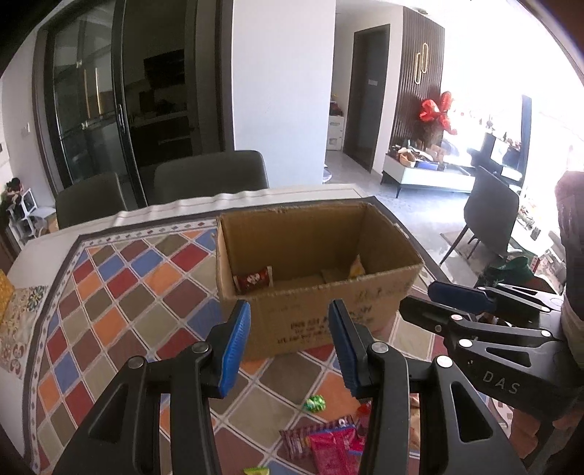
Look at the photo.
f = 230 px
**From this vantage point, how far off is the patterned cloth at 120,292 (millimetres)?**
354 mm

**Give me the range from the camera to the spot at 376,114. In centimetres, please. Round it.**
247 cm

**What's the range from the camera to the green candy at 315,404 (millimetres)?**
221 mm

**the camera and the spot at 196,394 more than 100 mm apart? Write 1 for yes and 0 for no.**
0

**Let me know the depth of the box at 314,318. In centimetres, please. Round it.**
23 cm

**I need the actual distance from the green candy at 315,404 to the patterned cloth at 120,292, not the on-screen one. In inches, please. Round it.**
16 in

